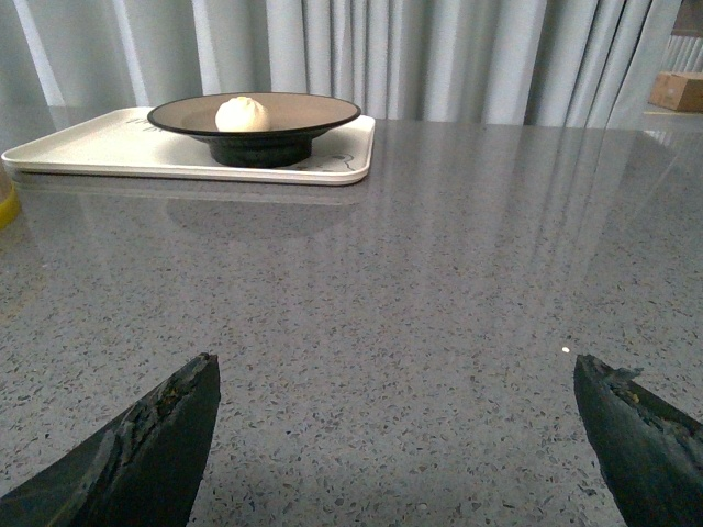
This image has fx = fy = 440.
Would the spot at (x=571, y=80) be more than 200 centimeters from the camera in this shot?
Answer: no
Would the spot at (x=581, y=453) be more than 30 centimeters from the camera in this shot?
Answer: no
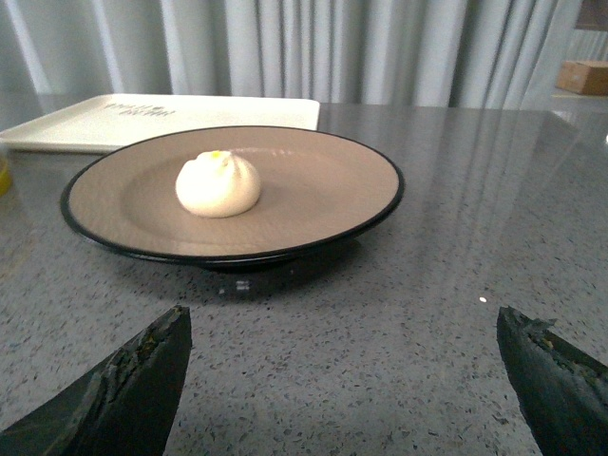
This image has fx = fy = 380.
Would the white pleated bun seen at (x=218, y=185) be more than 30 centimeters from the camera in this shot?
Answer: no
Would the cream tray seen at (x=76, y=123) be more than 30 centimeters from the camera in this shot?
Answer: yes
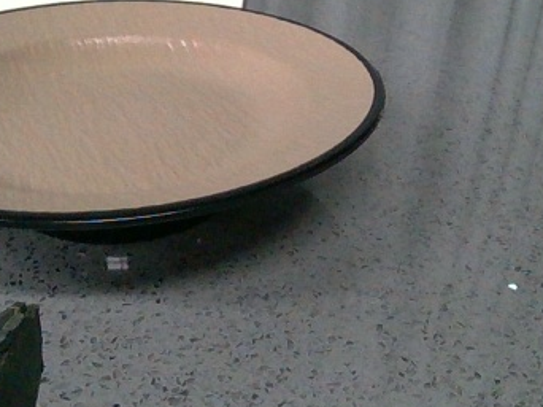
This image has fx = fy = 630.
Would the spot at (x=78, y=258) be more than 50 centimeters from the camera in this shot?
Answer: no
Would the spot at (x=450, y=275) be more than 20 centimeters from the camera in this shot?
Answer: yes
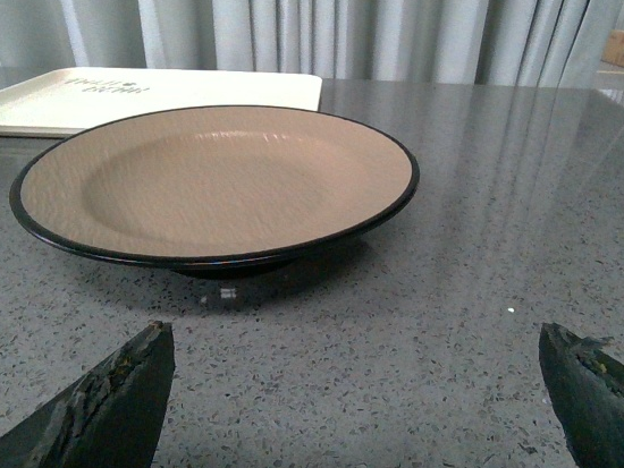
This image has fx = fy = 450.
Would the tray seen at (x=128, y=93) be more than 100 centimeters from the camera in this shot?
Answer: no
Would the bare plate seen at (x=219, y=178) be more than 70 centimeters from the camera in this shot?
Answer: no
